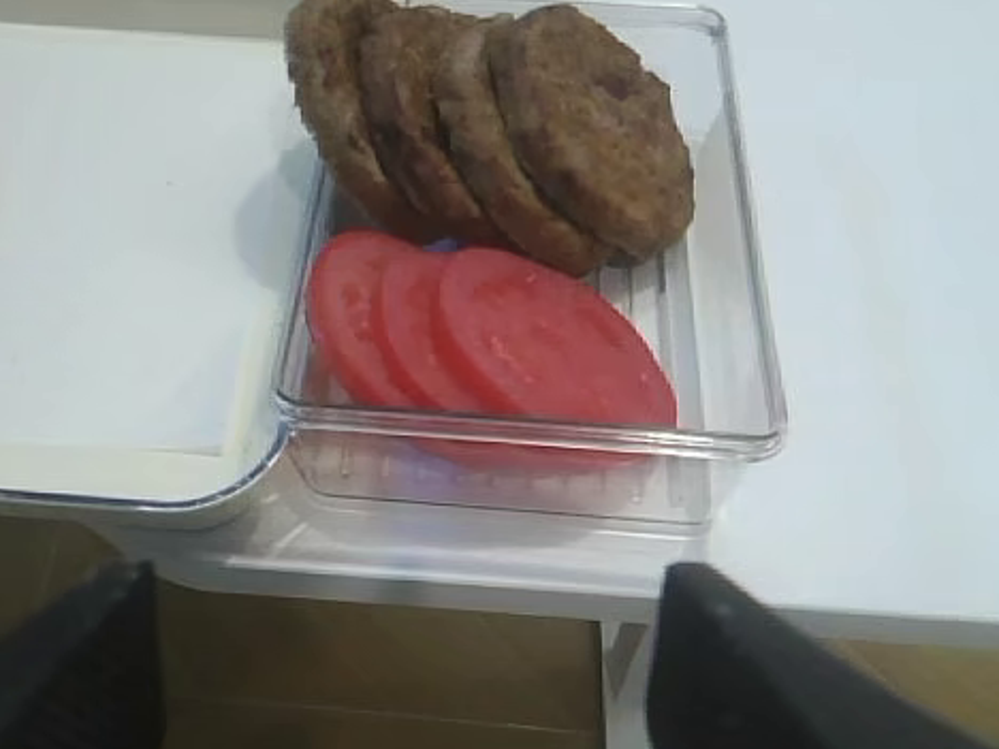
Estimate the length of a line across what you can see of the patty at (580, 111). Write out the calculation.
Actual span ≈ 8.9 cm
Edge pixels: (502, 28), (687, 226)
Apparent span = sqrt((687 - 502)^2 + (226 - 28)^2) = 271 px
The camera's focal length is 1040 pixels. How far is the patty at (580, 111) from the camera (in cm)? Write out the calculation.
Depth = focal length * actual span / apparent span = 1040 * 8.9 / 271 = 34.2 cm
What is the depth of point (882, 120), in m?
0.419
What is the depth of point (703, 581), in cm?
11.1
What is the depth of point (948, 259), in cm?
37.5
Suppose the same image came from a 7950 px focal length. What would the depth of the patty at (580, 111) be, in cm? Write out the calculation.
Depth = focal length * actual span / apparent span = 7950 * 8.9 / 271 = 261.1 cm
